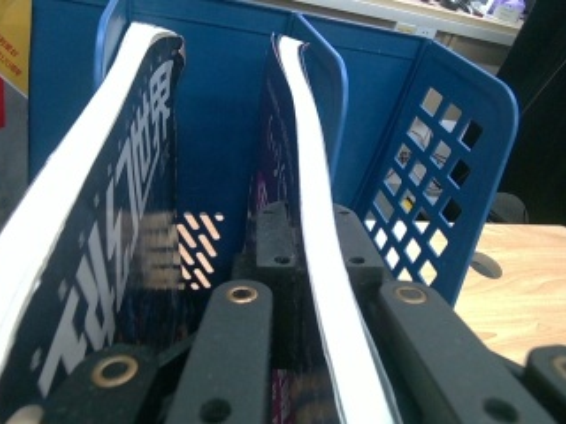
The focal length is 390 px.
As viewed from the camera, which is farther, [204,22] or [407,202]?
[407,202]

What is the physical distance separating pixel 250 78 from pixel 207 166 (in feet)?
0.203

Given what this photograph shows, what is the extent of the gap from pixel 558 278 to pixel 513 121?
0.493 meters

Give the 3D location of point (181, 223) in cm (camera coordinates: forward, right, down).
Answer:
(26.7, -7.2, 0.8)

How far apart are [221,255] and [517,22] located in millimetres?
1857

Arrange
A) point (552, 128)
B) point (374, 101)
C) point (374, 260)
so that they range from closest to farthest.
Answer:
point (374, 260) < point (374, 101) < point (552, 128)

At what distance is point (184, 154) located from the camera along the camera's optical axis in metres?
0.231

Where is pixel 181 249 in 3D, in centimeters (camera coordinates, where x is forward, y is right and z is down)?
(28.5, -7.7, 2.8)

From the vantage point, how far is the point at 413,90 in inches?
9.21

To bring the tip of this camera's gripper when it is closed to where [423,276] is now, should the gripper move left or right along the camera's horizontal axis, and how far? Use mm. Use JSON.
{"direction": "right", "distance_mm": 78}

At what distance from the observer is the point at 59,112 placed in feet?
0.646

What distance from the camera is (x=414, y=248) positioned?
23.7cm

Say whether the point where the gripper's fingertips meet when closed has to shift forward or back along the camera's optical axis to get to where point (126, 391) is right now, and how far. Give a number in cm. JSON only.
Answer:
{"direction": "back", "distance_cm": 6.2}

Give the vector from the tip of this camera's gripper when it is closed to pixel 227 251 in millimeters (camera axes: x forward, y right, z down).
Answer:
(180, -47, 23)

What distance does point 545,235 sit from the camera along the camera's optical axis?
634mm

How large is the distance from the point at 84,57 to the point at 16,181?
0.083 m

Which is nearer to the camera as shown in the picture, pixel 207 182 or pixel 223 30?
pixel 223 30

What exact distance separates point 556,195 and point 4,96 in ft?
6.012

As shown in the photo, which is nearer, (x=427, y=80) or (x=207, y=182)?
(x=427, y=80)

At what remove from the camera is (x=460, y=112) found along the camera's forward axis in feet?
0.665

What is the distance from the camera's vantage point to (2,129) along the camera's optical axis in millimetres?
184

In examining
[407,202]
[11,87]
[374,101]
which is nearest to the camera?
[11,87]

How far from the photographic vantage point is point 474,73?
0.191m

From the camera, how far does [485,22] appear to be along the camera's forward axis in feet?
4.968

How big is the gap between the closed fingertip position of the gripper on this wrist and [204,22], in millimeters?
133

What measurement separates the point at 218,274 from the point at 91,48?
186 mm

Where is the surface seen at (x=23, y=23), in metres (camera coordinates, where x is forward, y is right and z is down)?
(0.166, -0.117, -0.085)
